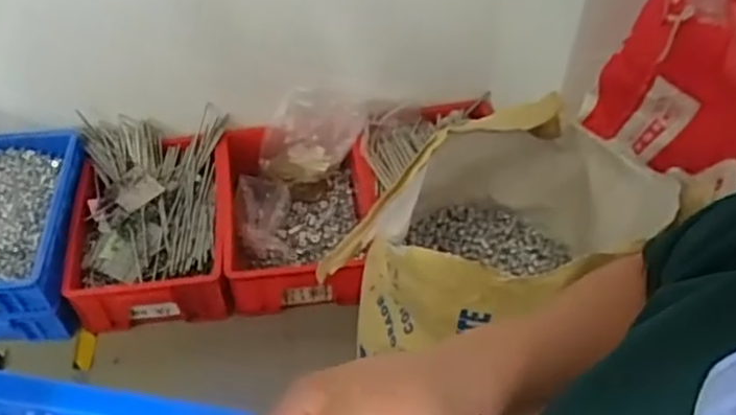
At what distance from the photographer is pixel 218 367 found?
1.423 meters

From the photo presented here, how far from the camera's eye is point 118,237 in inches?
54.30

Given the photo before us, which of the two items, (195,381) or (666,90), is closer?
(666,90)

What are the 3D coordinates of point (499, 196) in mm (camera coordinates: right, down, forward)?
(203, -18, 1103)

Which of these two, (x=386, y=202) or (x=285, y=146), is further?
(x=285, y=146)

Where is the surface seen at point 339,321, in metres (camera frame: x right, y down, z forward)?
(-0.060, 0.234, 1.426)

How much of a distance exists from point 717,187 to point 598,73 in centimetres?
25.5

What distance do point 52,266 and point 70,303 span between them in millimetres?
81

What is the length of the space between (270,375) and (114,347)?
327 millimetres

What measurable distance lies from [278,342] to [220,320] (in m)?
0.127

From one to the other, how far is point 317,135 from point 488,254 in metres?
0.586

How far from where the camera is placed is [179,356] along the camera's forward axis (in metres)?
1.404

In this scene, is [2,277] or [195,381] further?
[195,381]

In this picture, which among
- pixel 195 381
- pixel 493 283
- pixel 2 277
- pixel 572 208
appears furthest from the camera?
pixel 195 381

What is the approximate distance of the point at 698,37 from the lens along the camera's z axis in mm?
909

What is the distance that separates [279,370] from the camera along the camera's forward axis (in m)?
1.434

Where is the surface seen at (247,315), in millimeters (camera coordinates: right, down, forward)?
(-247, 220, 1402)

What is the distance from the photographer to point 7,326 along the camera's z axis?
1325mm

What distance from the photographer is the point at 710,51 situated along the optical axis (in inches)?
35.82

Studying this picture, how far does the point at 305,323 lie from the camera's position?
1.423m

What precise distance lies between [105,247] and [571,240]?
35.04 inches

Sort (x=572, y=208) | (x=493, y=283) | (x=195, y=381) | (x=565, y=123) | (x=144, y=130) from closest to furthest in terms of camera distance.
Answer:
(x=493, y=283), (x=565, y=123), (x=572, y=208), (x=195, y=381), (x=144, y=130)

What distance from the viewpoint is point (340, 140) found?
154.9 cm
